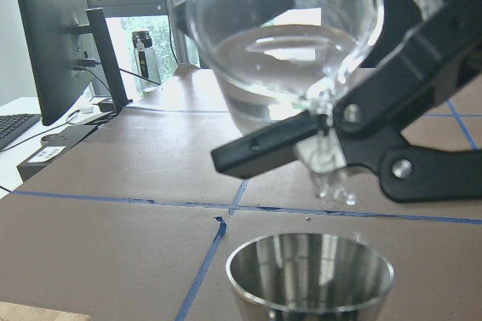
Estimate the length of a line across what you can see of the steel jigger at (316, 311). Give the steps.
Real size ~ 5.9 cm
Endpoints: (239, 311), (380, 311)
Size in pixels = 380 - 239 = 141 px
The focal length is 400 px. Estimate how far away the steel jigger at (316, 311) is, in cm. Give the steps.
Depth = focal length * real size / size in pixels = 400 * 5.9 / 141 = 16.7 cm
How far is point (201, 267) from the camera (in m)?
0.495
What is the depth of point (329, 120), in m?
0.130
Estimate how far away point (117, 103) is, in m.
1.092
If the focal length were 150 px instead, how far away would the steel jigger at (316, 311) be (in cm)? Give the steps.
Depth = focal length * real size / size in pixels = 150 * 5.9 / 141 = 6.3 cm
